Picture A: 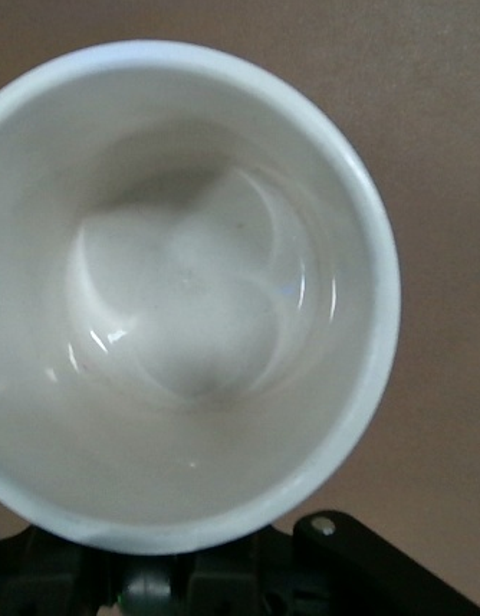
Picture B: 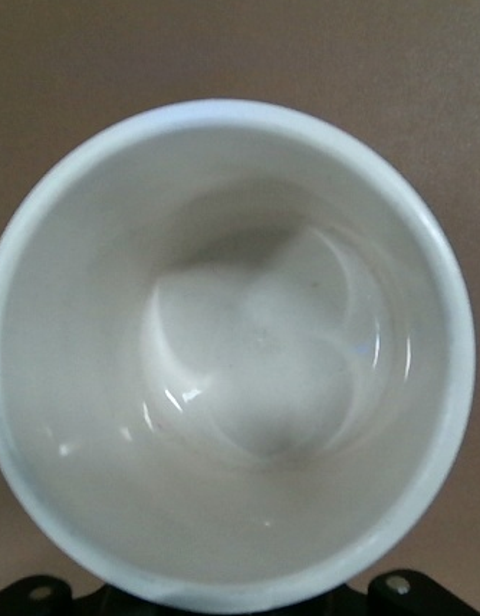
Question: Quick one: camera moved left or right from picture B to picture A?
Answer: Right.

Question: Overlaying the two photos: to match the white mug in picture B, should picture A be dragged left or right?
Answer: Right.

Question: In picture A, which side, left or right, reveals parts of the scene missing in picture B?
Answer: Right.

